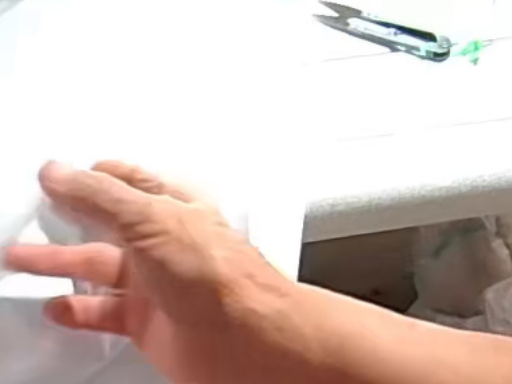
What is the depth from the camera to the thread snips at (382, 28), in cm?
49.1
